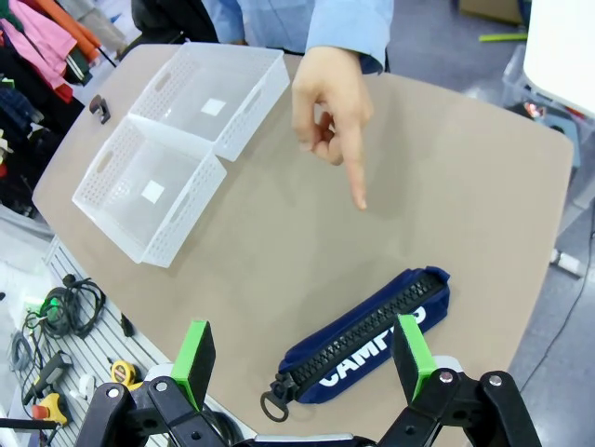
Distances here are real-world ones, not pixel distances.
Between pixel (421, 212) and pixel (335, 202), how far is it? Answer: About 124mm, straight-line.
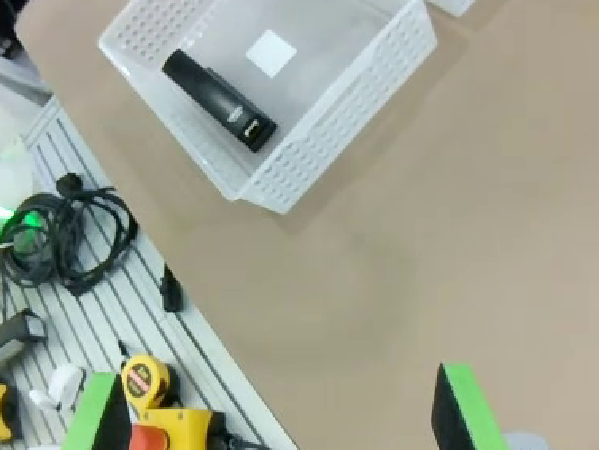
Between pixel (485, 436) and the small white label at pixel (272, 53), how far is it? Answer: About 485mm, straight-line.
